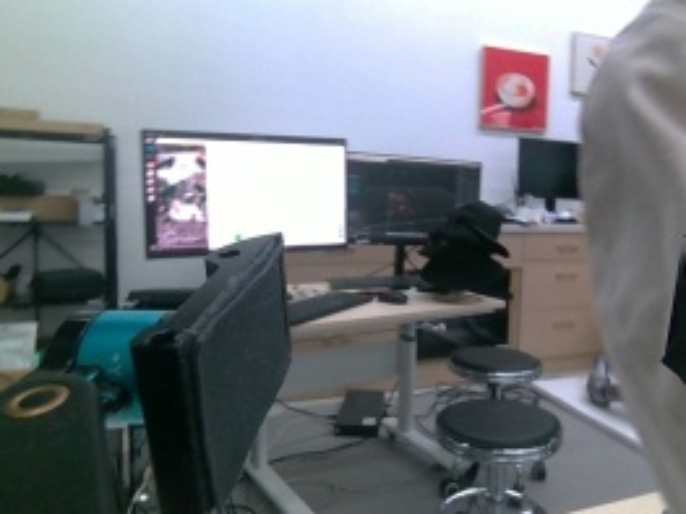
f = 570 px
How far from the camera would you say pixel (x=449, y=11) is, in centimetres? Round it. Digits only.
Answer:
329
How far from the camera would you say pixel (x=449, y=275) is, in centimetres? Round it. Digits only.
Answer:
182
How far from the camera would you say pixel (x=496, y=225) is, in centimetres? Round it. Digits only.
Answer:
184
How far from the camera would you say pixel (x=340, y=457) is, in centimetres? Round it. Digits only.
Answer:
221
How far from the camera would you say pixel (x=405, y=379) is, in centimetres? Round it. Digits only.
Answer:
219
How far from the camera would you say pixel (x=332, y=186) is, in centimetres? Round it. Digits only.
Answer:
191
